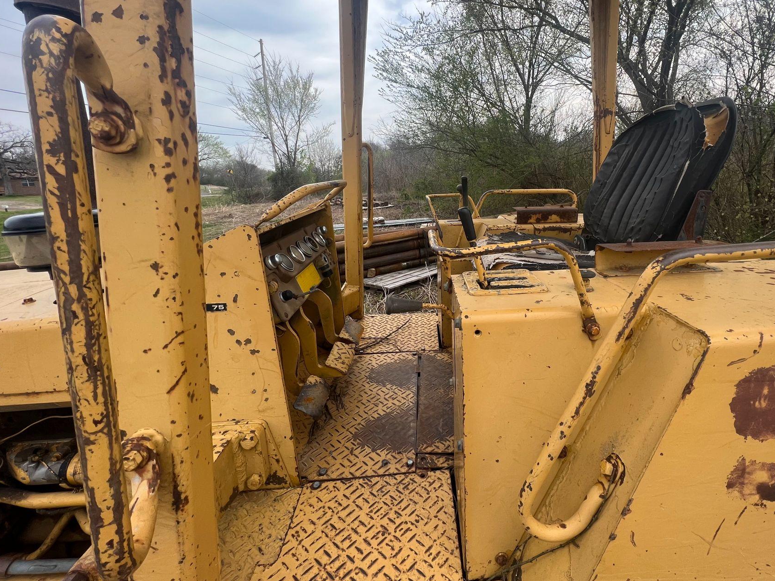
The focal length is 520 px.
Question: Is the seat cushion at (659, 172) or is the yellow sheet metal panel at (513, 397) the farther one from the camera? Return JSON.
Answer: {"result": "seat cushion"}

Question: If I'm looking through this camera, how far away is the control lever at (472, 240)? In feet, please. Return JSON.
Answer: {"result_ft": 4.7}

